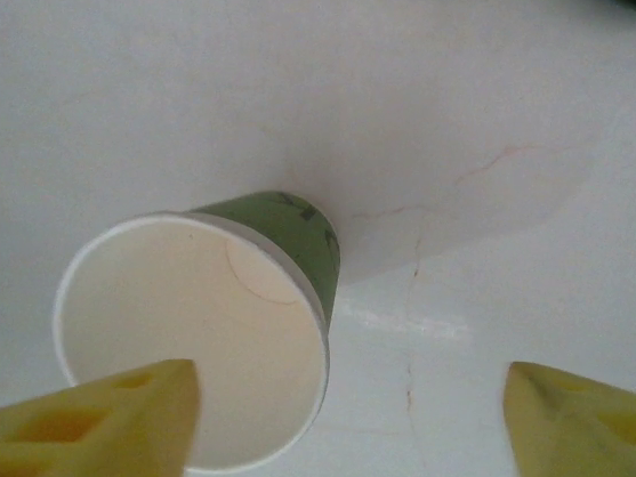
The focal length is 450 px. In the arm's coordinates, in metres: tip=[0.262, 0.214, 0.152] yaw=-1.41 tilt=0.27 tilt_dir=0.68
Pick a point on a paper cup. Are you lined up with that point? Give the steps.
Paper cup: at (223, 285)
Going straight down, the gripper lands at: (388, 225)
Error right in the picture ≈ -0.082 m
Error up in the picture ≈ -0.030 m
Picture right, in the arm's axes = (cos(yaw), sin(yaw)) = (cos(-1.41), sin(-1.41)) = (0.160, -0.987)
Picture up, in the arm's axes = (-sin(yaw), cos(yaw)) = (0.987, 0.160)
Move = error right × picture right + error up × picture up = -0.082 × (0.160, -0.987) + (-0.030) × (0.987, 0.160) = (-0.043, 0.076) m
Goal = tip + move = (0.262, 0.214) + (-0.043, 0.076) = (0.219, 0.290) m
Distance to move = √((-0.043)² + 0.076²) = 0.087 m
Lined up (within 0.02 m)? 0.087 ≥ 0.02, so no
